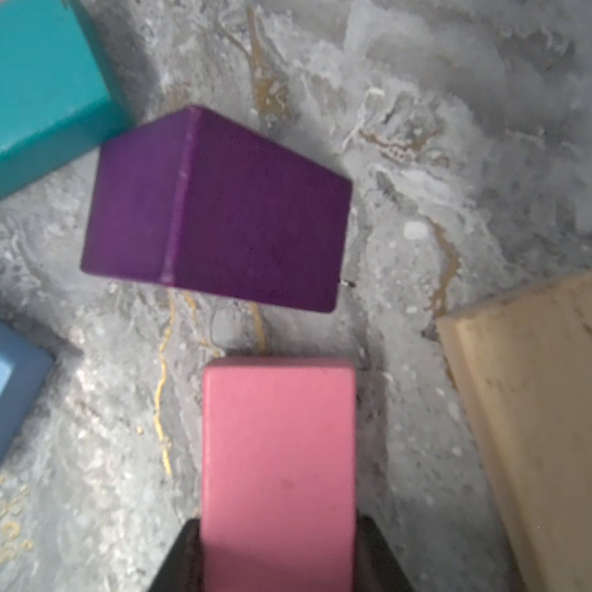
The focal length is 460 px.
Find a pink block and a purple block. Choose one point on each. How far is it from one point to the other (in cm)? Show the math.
Pink block: pixel (277, 406), depth ~ 8.5 cm
Purple block: pixel (218, 214), depth ~ 7.8 cm
Offset in the image plane ~ 3.4 cm
Depth offset = 8.5 - 7.8 = 0.7 cm
Distance = sqrt(offset in the image plane**2 + depth offset**2) = sqrt(3.4**2 + 0.7**2) = 3.5 cm
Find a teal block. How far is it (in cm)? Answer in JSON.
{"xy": [0, 100], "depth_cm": 8.9}
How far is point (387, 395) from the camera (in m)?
0.095
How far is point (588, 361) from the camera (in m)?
0.082
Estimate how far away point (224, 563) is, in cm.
8.4
